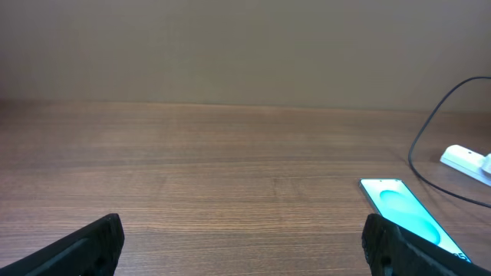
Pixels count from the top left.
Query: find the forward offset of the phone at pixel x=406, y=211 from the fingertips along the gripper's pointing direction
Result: About 7.4 in.
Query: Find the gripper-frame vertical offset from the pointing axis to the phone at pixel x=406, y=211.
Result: Down: 6.5 in.
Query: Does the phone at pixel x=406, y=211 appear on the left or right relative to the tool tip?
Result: Right.
